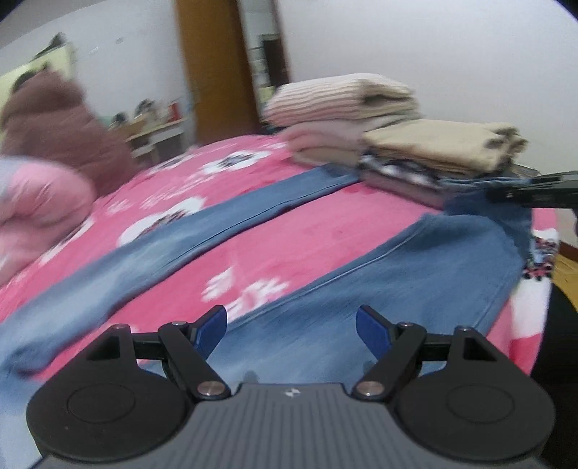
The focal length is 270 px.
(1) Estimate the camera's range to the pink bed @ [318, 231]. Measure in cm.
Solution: 35.2 centimeters
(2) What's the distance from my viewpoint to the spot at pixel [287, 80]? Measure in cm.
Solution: 192.9 centimeters
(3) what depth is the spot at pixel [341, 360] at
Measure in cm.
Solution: 18.2 centimeters
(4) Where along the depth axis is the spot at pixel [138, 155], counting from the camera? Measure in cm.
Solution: 184.2 centimeters
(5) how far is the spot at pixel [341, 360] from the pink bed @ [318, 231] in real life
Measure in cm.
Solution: 19.9 centimeters
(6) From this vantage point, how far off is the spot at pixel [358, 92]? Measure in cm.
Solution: 41.1 centimeters
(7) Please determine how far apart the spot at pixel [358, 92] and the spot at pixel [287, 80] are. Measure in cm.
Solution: 187.7 centimeters
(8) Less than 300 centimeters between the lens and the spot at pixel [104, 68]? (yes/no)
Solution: Yes
